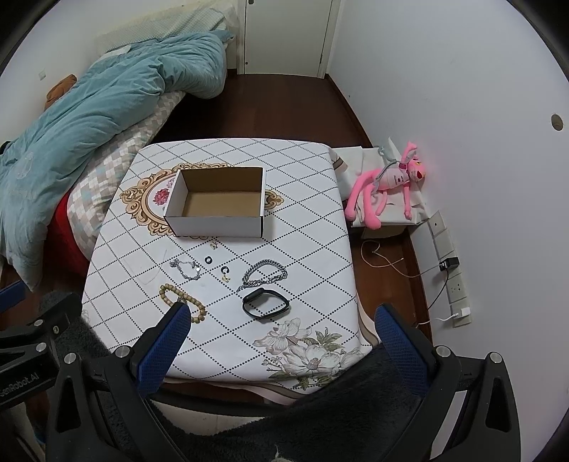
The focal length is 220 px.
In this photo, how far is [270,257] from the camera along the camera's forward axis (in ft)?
1.319

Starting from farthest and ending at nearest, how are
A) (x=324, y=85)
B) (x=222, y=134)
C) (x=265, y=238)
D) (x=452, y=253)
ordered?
1. (x=324, y=85)
2. (x=222, y=134)
3. (x=452, y=253)
4. (x=265, y=238)

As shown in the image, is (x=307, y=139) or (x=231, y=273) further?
(x=307, y=139)

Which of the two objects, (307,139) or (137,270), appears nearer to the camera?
(137,270)

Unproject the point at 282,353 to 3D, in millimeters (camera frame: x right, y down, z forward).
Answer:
(-1, 182, 323)

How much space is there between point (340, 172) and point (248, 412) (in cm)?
68.8

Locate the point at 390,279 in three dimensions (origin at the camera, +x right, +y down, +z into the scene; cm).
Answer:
(47.1, 16.8, 87.0)

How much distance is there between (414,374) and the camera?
6.3 centimetres

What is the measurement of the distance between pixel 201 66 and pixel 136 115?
575mm

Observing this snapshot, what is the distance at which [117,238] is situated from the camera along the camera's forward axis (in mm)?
387

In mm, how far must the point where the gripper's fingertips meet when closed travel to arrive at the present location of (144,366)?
88

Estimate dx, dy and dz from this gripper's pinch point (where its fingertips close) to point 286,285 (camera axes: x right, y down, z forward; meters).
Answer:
(0.005, 0.041, 0.251)

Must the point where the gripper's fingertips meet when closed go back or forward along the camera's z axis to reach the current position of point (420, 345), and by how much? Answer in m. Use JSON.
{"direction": "back", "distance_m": 0.062}

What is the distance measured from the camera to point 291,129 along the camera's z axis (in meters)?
1.321

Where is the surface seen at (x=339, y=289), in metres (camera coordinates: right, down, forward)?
(0.103, 0.087, 0.382)

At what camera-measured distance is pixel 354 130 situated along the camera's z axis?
140.5 centimetres

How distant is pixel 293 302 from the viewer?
36.7 centimetres

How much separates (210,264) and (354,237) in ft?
2.387

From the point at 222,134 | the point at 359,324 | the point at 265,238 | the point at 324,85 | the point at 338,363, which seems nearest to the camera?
the point at 338,363

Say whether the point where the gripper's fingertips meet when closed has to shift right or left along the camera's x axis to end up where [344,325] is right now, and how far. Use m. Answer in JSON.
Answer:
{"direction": "right", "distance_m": 0.104}

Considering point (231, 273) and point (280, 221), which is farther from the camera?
point (280, 221)

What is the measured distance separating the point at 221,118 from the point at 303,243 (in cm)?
135.1

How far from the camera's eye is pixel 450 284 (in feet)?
2.027

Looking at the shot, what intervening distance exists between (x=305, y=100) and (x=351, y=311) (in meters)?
1.778

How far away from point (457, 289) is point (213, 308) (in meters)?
0.768

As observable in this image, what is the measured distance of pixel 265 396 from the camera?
1.134 feet

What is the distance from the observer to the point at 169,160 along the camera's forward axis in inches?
19.83
